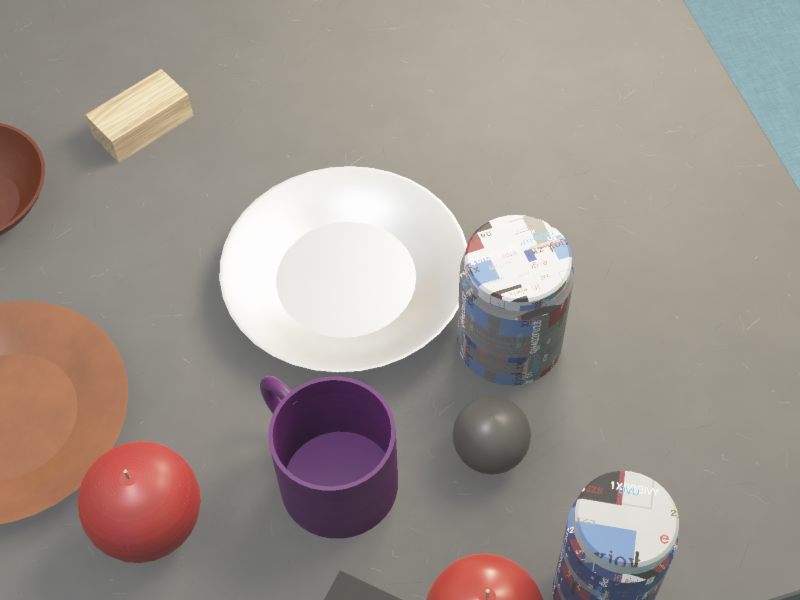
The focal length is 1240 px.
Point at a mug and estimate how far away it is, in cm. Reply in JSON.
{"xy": [332, 452], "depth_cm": 91.8}
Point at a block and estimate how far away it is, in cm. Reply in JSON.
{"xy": [139, 115], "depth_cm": 107.3}
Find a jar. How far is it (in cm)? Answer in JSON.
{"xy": [514, 299], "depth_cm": 85.3}
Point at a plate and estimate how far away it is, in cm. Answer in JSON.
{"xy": [343, 269], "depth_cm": 100.9}
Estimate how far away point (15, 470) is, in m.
0.92
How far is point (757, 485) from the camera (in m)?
0.90
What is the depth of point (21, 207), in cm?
104.6
